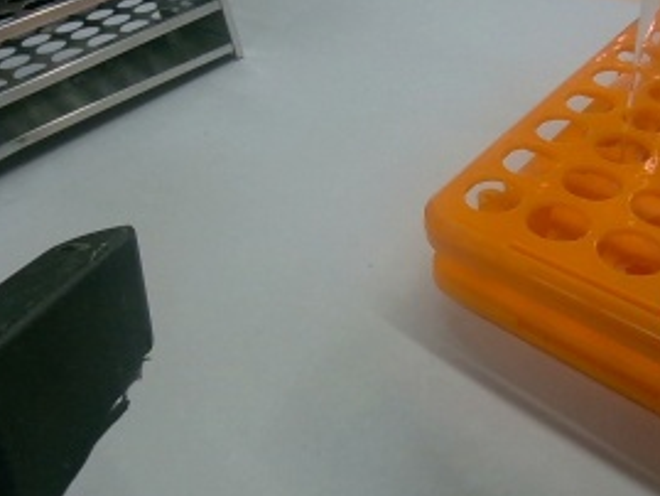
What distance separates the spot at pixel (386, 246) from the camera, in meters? about 0.229 m
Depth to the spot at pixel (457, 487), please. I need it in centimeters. about 15.1 cm
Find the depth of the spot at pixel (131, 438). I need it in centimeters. about 18.2 cm
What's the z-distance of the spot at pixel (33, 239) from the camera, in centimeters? about 27.4 cm
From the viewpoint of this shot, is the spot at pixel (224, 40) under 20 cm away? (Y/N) N
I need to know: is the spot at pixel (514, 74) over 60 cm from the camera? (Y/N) N
